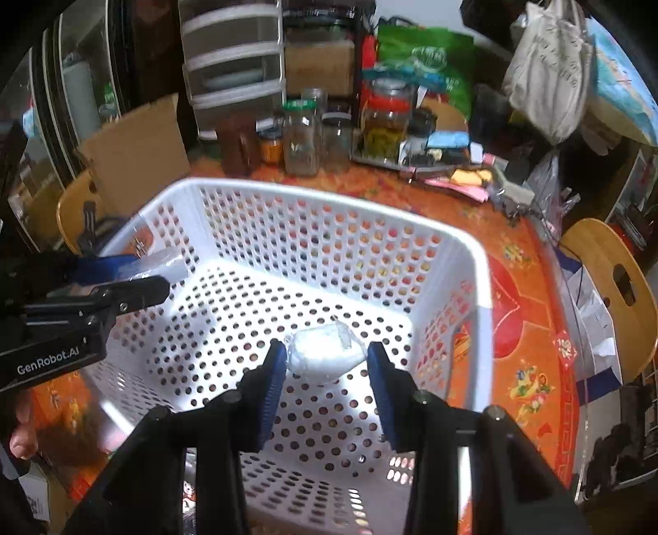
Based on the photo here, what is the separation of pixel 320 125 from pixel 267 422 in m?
0.46

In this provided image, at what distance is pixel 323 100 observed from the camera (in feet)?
1.46

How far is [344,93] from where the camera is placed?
2.390ft

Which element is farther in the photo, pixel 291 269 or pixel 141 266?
pixel 291 269

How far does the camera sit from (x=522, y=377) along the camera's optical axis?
0.21m

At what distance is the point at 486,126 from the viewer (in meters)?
0.70

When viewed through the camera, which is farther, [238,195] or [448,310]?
[238,195]

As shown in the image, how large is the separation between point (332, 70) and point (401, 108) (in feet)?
1.58

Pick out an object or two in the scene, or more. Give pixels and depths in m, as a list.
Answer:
- rounded white plastic-wrapped pack (325, 354): 0.117 m
- white perforated basket (461, 243): 0.170 m

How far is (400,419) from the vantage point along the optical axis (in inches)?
2.70

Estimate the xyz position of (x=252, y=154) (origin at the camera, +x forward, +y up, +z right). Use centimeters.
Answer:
(44.1, 25.3, -14.5)

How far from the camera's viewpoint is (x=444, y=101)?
668mm

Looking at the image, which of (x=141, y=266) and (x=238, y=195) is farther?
(x=238, y=195)

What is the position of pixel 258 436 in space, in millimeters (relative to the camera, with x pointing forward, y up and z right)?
(63, -46, -20)

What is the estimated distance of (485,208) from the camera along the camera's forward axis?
0.41m

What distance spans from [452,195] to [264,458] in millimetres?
509

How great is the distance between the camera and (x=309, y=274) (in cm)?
27.0

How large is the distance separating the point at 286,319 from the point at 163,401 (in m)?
0.15
